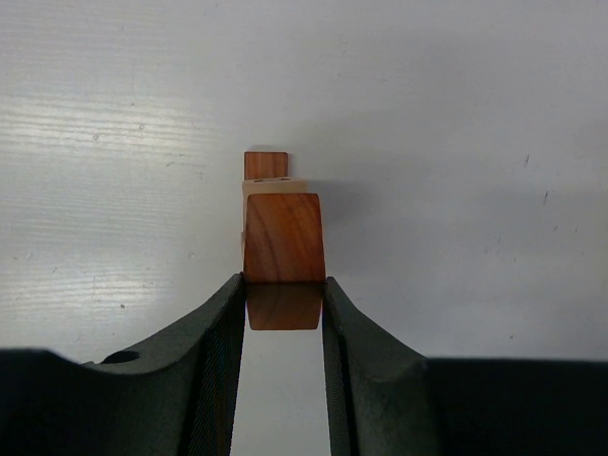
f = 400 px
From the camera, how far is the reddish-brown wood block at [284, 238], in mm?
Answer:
153 millimeters
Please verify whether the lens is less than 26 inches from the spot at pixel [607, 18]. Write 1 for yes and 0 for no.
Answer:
1
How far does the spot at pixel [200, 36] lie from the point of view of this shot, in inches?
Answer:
10.5 inches
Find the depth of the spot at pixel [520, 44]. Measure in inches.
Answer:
11.8 inches
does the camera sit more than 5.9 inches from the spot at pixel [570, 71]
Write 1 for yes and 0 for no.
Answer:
1
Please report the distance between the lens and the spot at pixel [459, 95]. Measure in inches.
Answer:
11.8 inches
